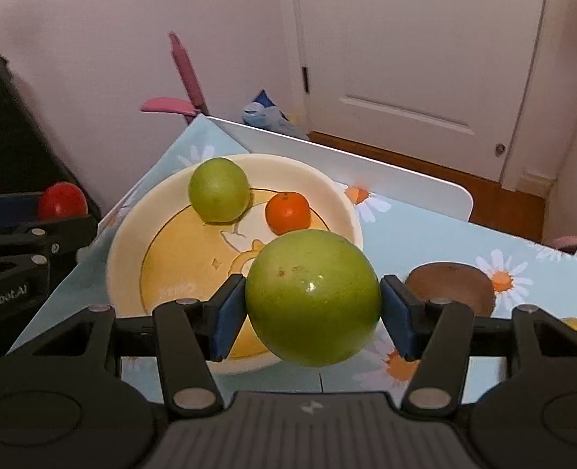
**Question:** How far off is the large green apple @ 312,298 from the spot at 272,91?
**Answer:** 52.7 in

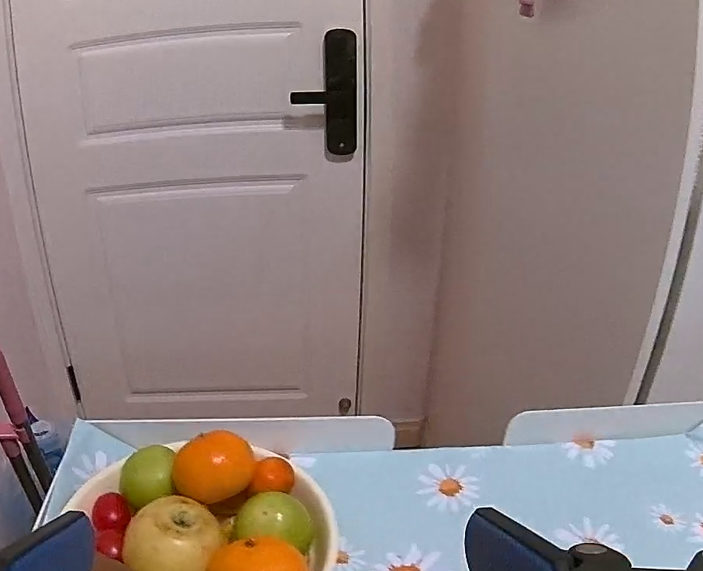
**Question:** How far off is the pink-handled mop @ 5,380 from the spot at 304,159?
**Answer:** 34.0 in

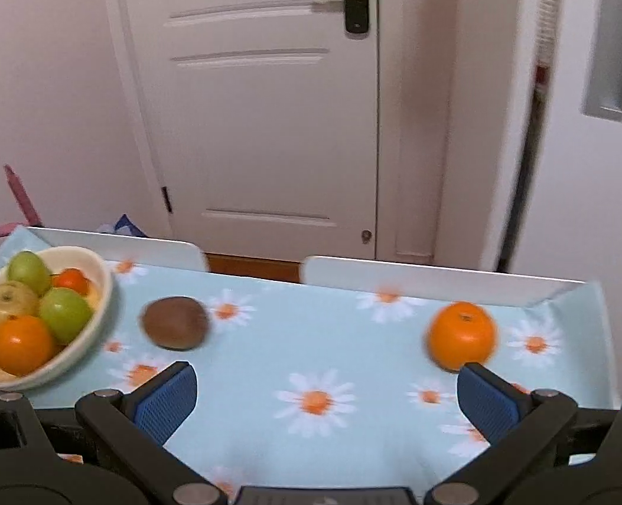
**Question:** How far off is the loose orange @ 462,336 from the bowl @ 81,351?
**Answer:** 13.1 in

